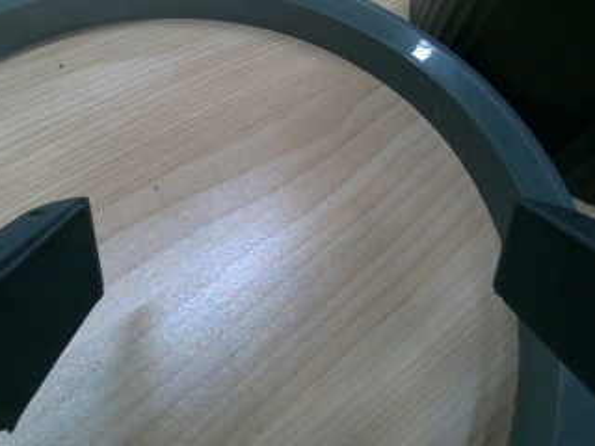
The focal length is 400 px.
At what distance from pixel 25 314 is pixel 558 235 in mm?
95

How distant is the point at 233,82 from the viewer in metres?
0.17

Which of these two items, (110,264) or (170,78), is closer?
(110,264)

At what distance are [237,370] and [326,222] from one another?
0.06 m

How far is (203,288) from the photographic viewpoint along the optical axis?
0.416ft

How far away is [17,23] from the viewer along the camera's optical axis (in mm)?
149

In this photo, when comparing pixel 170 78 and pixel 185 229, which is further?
pixel 170 78

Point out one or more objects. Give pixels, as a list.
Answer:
- ring (460,103)

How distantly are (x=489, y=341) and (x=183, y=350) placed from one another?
0.325ft

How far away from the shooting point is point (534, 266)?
0.273 ft

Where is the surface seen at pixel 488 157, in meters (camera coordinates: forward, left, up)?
(0.157, -0.072, 0.025)

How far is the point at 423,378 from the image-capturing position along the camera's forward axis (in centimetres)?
12.7

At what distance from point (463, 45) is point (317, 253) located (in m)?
0.11

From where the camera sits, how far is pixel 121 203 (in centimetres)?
13.4

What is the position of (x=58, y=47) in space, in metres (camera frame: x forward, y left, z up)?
(0.159, 0.099, 0.073)

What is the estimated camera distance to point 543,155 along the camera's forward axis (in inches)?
5.82

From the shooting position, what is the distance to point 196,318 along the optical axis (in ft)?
0.40
